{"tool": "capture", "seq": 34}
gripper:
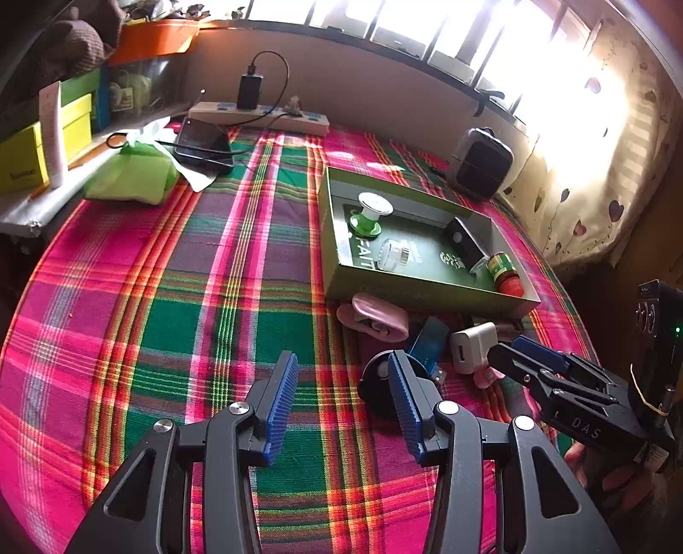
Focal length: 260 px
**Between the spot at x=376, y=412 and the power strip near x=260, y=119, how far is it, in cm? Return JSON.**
{"result_cm": 45.6}

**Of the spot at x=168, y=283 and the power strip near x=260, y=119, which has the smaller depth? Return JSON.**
{"result": "spot at x=168, y=283"}

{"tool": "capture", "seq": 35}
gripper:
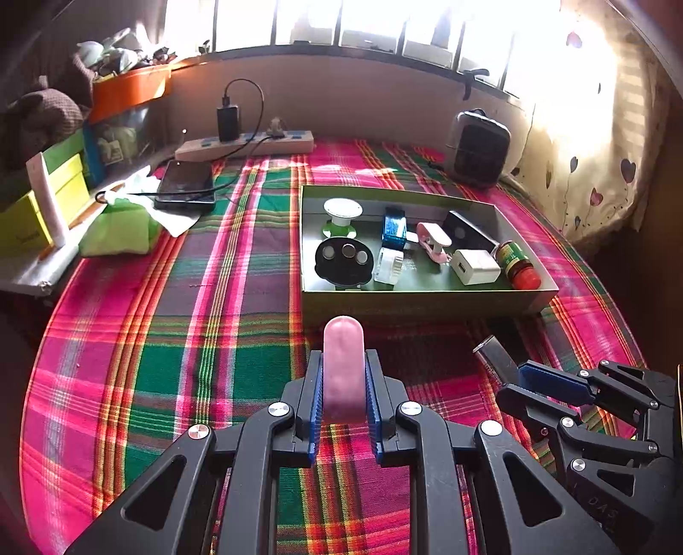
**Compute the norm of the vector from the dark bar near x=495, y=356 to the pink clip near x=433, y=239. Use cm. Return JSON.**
{"result_cm": 12.8}

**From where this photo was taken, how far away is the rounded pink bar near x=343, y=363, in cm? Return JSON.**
{"result_cm": 10.8}

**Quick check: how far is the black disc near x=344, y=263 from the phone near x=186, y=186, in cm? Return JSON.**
{"result_cm": 23.4}

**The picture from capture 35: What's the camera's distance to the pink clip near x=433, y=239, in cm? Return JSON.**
{"result_cm": 23.0}

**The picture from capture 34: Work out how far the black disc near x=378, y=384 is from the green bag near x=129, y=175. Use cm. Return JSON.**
{"result_cm": 26.5}

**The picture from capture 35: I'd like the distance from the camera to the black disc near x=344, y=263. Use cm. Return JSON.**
{"result_cm": 20.4}

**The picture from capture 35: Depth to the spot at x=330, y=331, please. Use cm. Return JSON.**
{"result_cm": 11.6}

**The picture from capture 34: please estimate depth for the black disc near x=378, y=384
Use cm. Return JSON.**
{"result_cm": 14.6}

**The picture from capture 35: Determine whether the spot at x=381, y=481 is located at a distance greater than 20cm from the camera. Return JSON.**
{"result": false}

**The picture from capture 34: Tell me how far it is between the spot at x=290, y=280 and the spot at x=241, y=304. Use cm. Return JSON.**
{"result_cm": 4.3}

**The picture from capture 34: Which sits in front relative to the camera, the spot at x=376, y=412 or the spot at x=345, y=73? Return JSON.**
{"result": "spot at x=376, y=412"}

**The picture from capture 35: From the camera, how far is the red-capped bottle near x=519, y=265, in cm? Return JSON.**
{"result_cm": 22.1}

